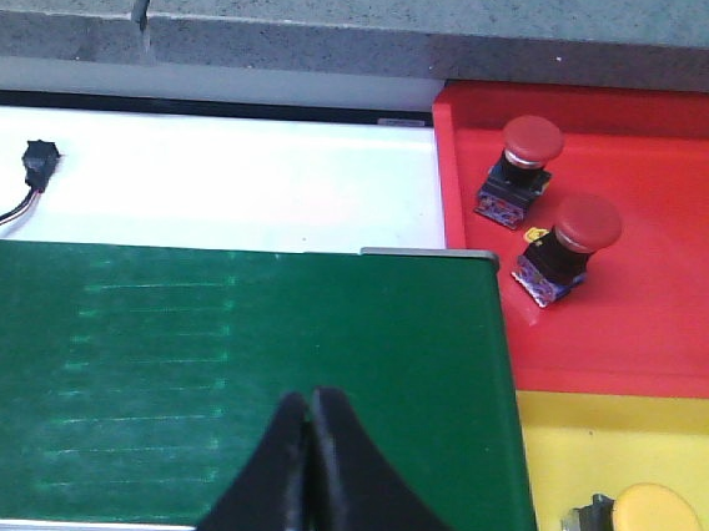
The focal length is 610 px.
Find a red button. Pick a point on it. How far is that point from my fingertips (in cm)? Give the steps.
Where the fingertips would meet: at (321, 439), depth ~ 11.7 cm
Red button: at (532, 138), depth ~ 38.5 cm
Forward = object depth - fingertip depth = 38.5 - 11.7 = 26.8 cm
Right of the fingertips ~ 13.8 cm
Down from the fingertips ~ -11.4 cm
Total distance = sqrt(forward**2 + right**2 + down**2) = sqrt(26.8**2 + 13.8**2 + (-11.4)**2) = 32.2 cm
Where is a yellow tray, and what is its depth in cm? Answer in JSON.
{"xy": [591, 444], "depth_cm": 36.1}
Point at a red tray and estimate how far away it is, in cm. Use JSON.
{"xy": [629, 332], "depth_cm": 39.9}
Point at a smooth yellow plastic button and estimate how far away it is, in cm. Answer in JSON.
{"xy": [657, 527], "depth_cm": 26.5}
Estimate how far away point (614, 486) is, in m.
0.349
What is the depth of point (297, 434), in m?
0.094
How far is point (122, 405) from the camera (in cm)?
29.6
